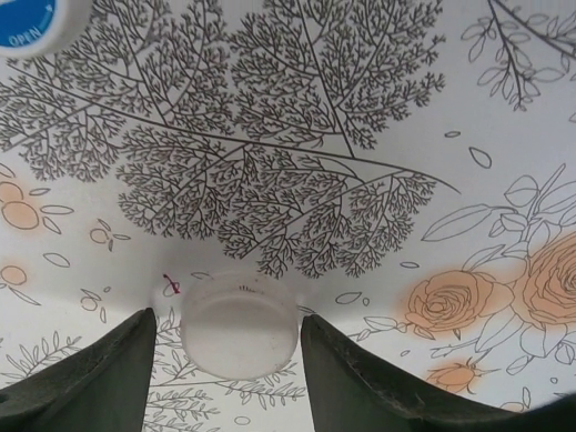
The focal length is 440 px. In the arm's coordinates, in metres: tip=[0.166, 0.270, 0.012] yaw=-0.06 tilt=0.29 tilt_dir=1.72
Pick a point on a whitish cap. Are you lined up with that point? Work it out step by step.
Whitish cap: at (238, 324)
Where the gripper would land: (226, 320)
Error right in the image ≈ 0.005 m
Error up in the image ≈ 0.006 m
Image right, in the arm's axes = (cos(yaw), sin(yaw)) = (cos(-0.06), sin(-0.06)) = (0.998, -0.060)
Image up, in the arm's axes = (-sin(yaw), cos(yaw)) = (0.060, 0.998)
Move = error right × image right + error up × image up = 0.005 × (0.998, -0.060) + 0.006 × (0.060, 0.998) = (0.005, 0.006) m
Goal = tip + move = (0.166, 0.270) + (0.005, 0.006) = (0.171, 0.276) m
Distance to move = √(0.005² + 0.006²) = 0.008 m
Lined up (within 0.02 m)? 0.008 < 0.02, so yes
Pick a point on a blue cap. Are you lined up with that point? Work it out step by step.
Blue cap: at (8, 18)
Where the gripper would land: (226, 320)
Error right in the image ≈ -0.045 m
Error up in the image ≈ 0.091 m
Image right, in the arm's axes = (cos(yaw), sin(yaw)) = (cos(-0.06), sin(-0.06)) = (0.998, -0.060)
Image up, in the arm's axes = (-sin(yaw), cos(yaw)) = (0.060, 0.998)
Move = error right × image right + error up × image up = -0.045 × (0.998, -0.060) + 0.091 × (0.060, 0.998) = (-0.039, 0.094) m
Goal = tip + move = (0.166, 0.270) + (-0.039, 0.094) = (0.127, 0.364) m
Distance to move = √((-0.039)² + 0.094²) = 0.102 m
Lined up (within 0.02 m)? 0.102 ≥ 0.02, so no
